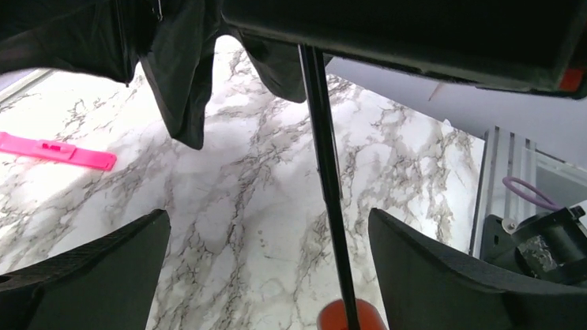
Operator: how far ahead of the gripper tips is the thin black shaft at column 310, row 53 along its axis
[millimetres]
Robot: The axial distance from the jaws to the thin black shaft at column 310, row 53 is 9 millimetres.
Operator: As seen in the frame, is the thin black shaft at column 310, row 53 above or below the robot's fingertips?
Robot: In the frame, the thin black shaft at column 310, row 53 is above the robot's fingertips.
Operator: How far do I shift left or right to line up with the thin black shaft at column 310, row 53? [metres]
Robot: For the fingers to line up with the thin black shaft at column 310, row 53, the hand should shift 0.015 metres to the right.
